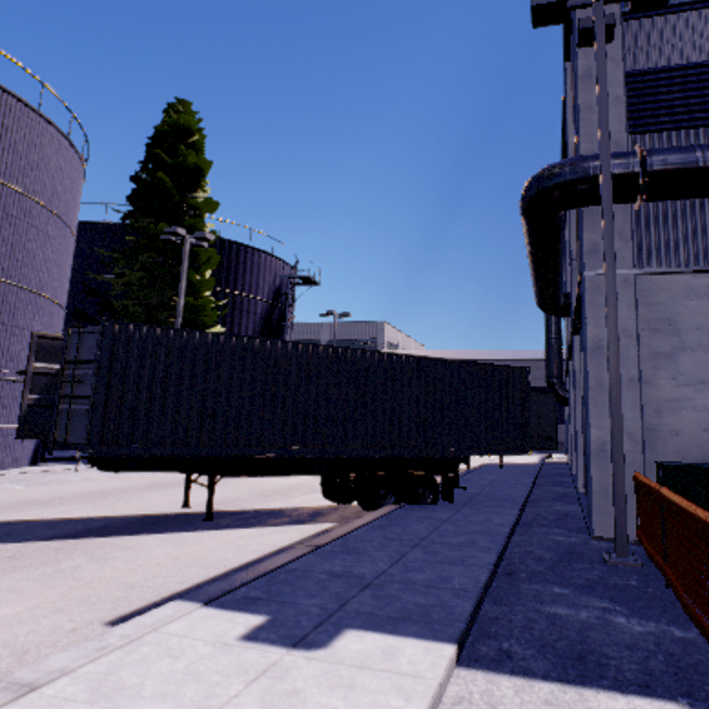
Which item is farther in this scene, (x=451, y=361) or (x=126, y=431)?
(x=451, y=361)

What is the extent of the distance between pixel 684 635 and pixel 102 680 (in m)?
5.39

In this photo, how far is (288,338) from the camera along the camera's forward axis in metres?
39.5

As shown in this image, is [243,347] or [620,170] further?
[243,347]

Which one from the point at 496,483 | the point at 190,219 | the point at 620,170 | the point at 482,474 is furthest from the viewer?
the point at 190,219

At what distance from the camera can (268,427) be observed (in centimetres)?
1226

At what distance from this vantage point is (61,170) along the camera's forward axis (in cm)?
2175

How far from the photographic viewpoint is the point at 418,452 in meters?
14.1

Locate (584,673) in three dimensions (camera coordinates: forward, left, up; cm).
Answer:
(504, -192, -263)

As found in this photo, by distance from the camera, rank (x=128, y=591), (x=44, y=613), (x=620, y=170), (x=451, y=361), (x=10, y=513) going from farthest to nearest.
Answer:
1. (x=451, y=361)
2. (x=10, y=513)
3. (x=620, y=170)
4. (x=128, y=591)
5. (x=44, y=613)

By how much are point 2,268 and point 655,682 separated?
2053cm

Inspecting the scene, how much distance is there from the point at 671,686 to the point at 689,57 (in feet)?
39.2

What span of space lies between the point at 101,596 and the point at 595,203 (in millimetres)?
10142

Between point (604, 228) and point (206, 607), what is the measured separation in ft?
27.2

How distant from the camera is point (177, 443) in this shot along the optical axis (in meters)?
11.3

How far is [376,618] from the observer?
5800 mm

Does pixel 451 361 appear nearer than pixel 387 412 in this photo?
No

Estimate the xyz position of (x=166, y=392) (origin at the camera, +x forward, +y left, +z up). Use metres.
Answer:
(11.29, 3.56, -0.67)

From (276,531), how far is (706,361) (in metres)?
8.76

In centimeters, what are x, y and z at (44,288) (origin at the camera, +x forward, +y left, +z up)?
(2134, 1122, 248)

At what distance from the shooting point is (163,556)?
917 centimetres

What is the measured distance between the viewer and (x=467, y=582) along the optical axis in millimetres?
7221

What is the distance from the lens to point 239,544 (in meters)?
10.3
